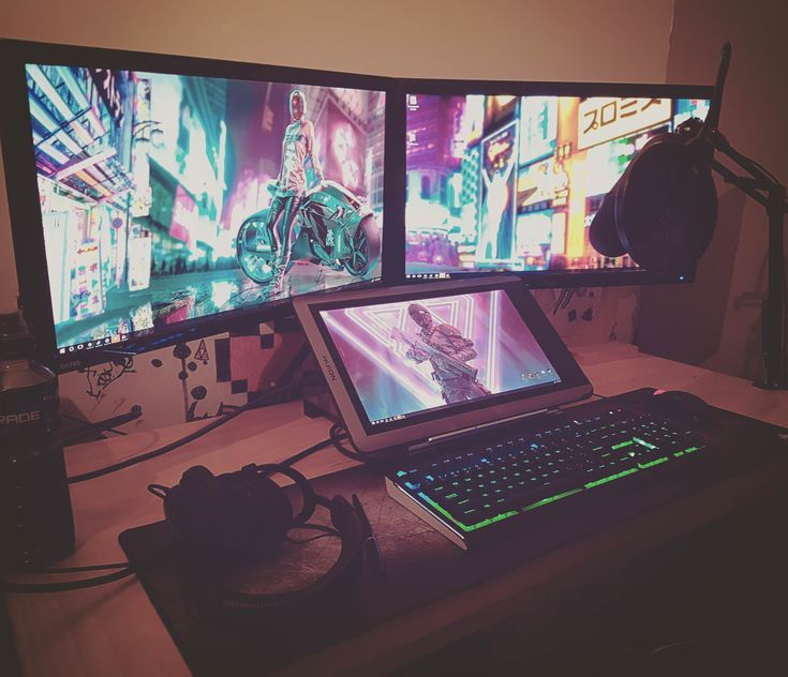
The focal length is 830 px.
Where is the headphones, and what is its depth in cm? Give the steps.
Location: (251, 537)
Opposite edges: (148, 490), (360, 567)
Size in the image = sqrt((360 - 148)^2 + (567 - 490)^2) = 226 px
Real size: about 23.3 cm
Depth = focal length * real size / size in the image = 830 * 23.3 / 226 = 85.6 cm
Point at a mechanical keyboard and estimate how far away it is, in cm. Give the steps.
Location: (543, 466)
Opposite edges: (395, 496), (699, 434)
Size in the image = sqrt((699 - 395)^2 + (496 - 434)^2) = 310 px
Real size: about 37.8 cm
Depth = focal length * real size / size in the image = 830 * 37.8 / 310 = 101.2 cm
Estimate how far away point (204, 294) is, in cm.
108.4
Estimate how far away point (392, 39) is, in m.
1.370
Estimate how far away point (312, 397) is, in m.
1.282
